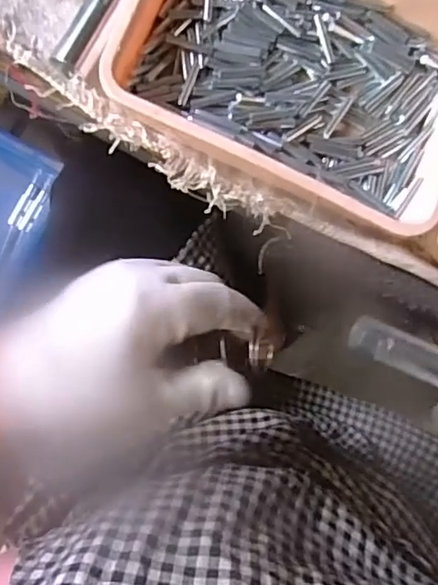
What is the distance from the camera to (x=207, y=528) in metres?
0.254

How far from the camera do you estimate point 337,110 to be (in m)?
0.330

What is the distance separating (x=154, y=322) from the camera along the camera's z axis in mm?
242

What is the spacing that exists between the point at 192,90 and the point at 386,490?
0.340 m

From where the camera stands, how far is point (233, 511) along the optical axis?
0.269 m

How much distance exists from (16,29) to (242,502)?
28.5 cm

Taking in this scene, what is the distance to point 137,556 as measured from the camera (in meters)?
0.232

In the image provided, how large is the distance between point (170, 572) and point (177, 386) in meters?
0.075

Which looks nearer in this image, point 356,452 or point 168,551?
point 168,551

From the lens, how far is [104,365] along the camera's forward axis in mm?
243

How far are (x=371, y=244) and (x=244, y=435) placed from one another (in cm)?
19.6

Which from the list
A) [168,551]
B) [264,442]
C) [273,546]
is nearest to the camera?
[168,551]

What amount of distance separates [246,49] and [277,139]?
5.6cm

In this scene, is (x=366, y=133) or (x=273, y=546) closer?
(x=273, y=546)

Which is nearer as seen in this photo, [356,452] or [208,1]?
[208,1]

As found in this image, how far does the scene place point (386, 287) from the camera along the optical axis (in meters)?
0.349

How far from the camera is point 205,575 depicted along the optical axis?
23.1 centimetres

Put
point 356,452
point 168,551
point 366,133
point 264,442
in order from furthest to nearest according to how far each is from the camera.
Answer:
point 356,452 → point 264,442 → point 366,133 → point 168,551

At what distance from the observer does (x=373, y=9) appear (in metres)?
0.323

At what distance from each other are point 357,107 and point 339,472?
0.269 m

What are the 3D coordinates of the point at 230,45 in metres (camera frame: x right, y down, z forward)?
(0.007, -0.144, 0.315)

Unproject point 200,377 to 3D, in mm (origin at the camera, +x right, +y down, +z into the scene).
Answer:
(-9, 39, 261)

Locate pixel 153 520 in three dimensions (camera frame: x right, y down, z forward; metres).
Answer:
(-0.029, 0.101, 0.252)
